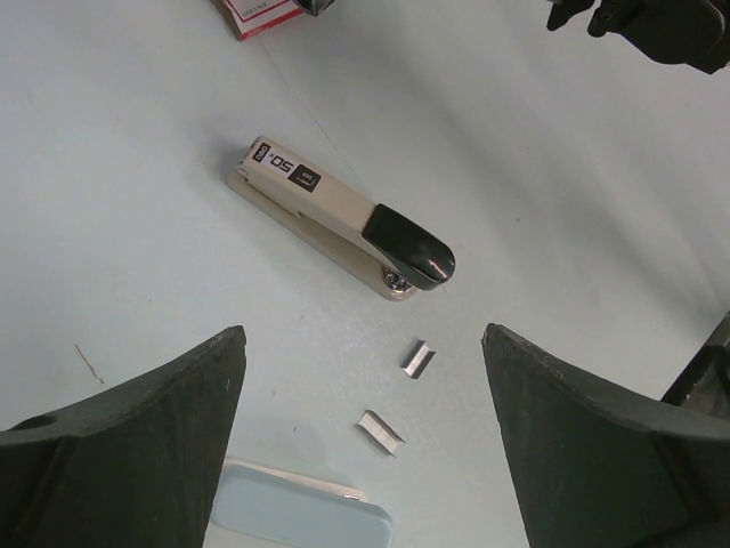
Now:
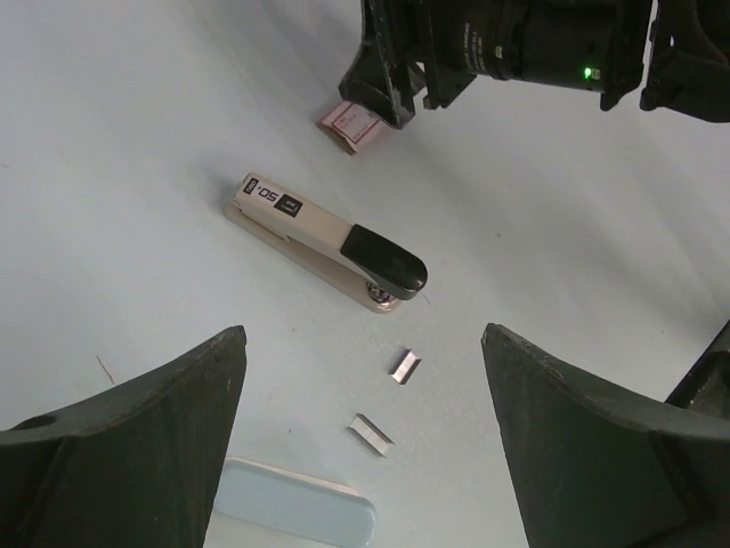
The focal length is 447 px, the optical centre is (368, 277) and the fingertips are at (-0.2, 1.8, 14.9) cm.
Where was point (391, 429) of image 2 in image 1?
[401, 426]
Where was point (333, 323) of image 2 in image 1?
[344, 311]
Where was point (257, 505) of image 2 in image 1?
[261, 517]
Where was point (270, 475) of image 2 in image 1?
[274, 482]
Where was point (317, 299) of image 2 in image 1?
[327, 284]
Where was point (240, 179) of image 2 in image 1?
[246, 143]
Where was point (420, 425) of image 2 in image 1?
[431, 421]
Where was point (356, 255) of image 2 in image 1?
[379, 239]
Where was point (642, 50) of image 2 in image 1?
out of view
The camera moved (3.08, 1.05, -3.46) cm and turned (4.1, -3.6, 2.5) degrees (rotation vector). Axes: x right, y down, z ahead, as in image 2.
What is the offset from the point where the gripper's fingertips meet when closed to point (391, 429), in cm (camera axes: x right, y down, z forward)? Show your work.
Same point in image 1: (401, 426)
Lens distortion: small
Without the rotation = (401, 426) rotated by (-4.1, 3.6, -2.5) degrees = (438, 461)
Disparity in x = 438 - 391 = 47 px
Pixels from centre = 438 - 368 = 70 px
Depth = (focal length * move right - pixels from centre * move ahead) / disparity = (447 * 3.08 - 70 * (-3.46)) / 47 = (1376.76 - (-242.2)) / 47 = 1618.96 / 47 = 34.4 cm
Right of the camera = (x - centre x) * depth / focal length = (391 - 368) * 34.4 / 447 = 1.8 cm
Down from the camera = (y - centre y) * depth / focal length = (429 - 277) * 34.4 / 447 = 11.7 cm
From the fingertips = (right, down, depth) - fingertips = (1.8, 11.7, 34.4) - (-0.2, 1.8, 14.9) = (2.0, 9.9, 19.5) cm
Between the fingers? no
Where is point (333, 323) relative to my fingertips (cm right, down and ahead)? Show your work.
Same point in image 1: (344, 311)
Lens distortion: small
Without the rotation = (344, 311) rotated by (-4.1, 3.6, -2.5) degrees = (374, 344)
Disparity in x = 374 - 333 = 41 px
Pixels from centre = 374 - 368 = 6 px
Depth = (focal length * move right - pixels from centre * move ahead) / disparity = (447 * 3.08 - 6 * (-3.46)) / 41 = (1376.76 - (-20.76)) / 41 = 1397.52 / 41 = 34.1 cm
Right of the camera = (x - centre x) * depth / focal length = (333 - 368) * 34.1 / 447 = -2.7 cm
Down from the camera = (y - centre y) * depth / focal length = (323 - 277) * 34.1 / 447 = 3.5 cm
From the fingertips = (right, down, depth) - fingertips = (-2.7, 3.5, 34.1) - (-0.2, 1.8, 14.9) = (-2.5, 1.7, 19.2) cm
Between the fingers? no
